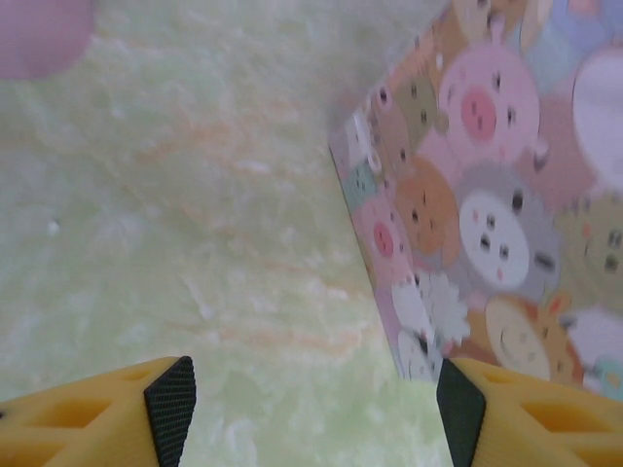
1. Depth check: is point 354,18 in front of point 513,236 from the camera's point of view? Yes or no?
No.
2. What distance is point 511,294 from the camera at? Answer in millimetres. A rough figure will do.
About 195 mm.
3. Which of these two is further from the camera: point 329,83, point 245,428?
Point 329,83.
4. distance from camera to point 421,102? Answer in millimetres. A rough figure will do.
About 223 mm.
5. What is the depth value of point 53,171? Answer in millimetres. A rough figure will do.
About 262 mm.
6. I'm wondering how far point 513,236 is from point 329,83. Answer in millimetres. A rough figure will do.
About 239 mm.
